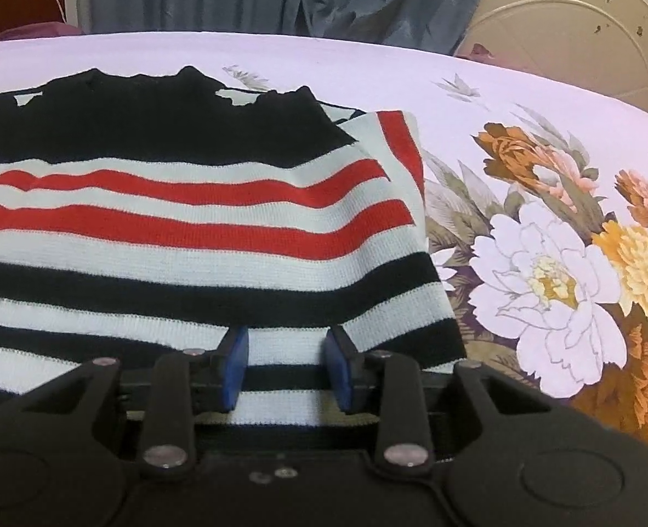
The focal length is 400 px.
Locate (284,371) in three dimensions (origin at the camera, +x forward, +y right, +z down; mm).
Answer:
(150, -15, 41)

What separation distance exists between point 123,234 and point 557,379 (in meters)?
0.22

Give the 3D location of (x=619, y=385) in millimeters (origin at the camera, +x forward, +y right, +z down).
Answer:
(171, 161, 67)

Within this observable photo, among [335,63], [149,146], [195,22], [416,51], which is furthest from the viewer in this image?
[195,22]

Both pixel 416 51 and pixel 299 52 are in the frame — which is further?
pixel 416 51

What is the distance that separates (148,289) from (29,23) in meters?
1.70

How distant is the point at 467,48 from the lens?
1.37 metres

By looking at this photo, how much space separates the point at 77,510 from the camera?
4.0cm

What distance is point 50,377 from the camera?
12.6cm

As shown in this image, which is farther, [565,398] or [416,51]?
[416,51]

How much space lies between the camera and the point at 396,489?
5.3cm

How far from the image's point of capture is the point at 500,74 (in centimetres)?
45.7

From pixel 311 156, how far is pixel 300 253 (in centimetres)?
7.6

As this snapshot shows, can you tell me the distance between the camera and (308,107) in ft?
0.91

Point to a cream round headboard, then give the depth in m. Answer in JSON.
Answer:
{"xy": [571, 46], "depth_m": 1.327}

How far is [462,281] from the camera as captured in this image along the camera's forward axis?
208mm

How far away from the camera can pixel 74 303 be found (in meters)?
0.15

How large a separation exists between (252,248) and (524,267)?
0.513 feet
